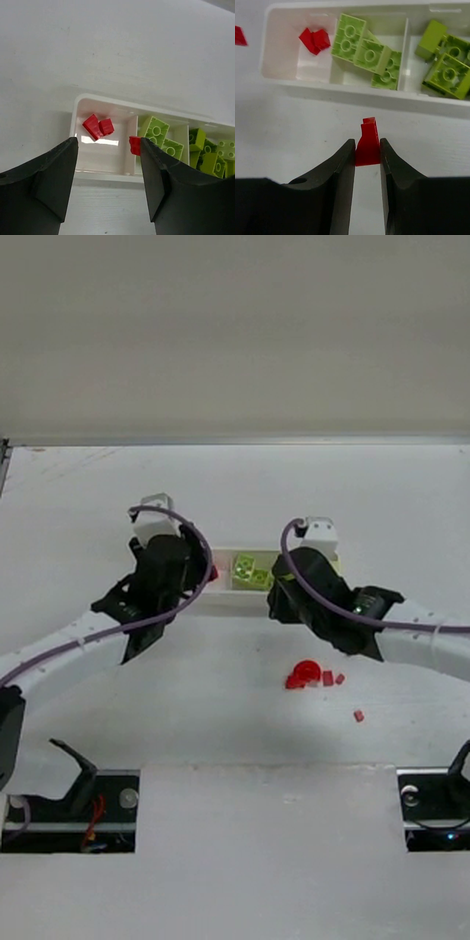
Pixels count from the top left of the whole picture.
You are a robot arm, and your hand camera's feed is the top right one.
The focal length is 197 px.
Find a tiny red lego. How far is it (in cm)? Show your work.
Position in the image: (369, 132)
Opposite edges: (367, 118), (367, 164)
Apparent size = 164 - 118 = 46 px
Physical size ≈ 3.4 cm
Depth = focal length · physical size / apparent size = 197 · 3.4 / 46 = 14.6 cm
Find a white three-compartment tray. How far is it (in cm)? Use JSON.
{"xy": [388, 92], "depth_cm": 19.7}
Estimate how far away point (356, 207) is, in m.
0.275
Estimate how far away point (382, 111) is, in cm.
26.4
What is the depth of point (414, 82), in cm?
24.7
